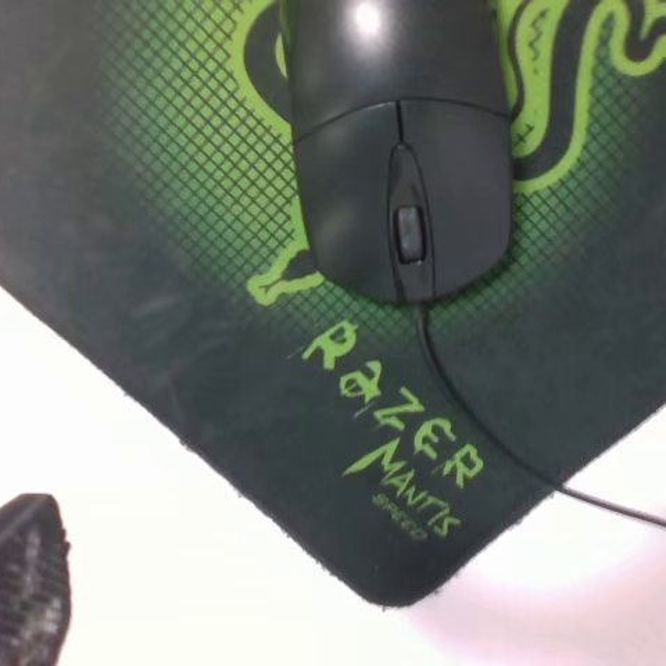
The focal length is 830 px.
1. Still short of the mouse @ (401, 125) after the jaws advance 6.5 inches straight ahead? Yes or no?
no
